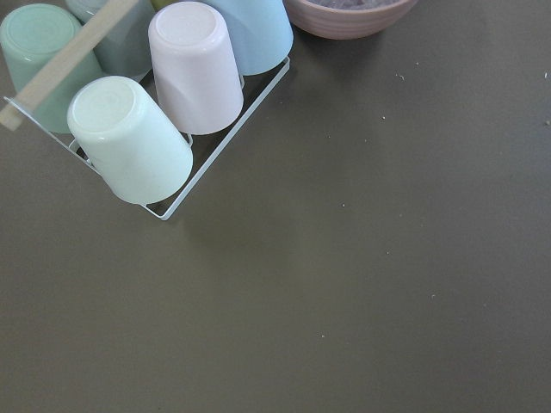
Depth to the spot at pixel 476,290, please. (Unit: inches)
15.7 inches.
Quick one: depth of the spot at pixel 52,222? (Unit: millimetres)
419 millimetres.
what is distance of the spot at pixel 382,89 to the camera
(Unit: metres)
0.452 metres.
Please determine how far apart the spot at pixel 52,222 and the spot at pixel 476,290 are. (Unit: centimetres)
44.0 centimetres.
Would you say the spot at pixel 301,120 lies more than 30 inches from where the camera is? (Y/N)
N.
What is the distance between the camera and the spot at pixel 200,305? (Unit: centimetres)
39.8 centimetres.
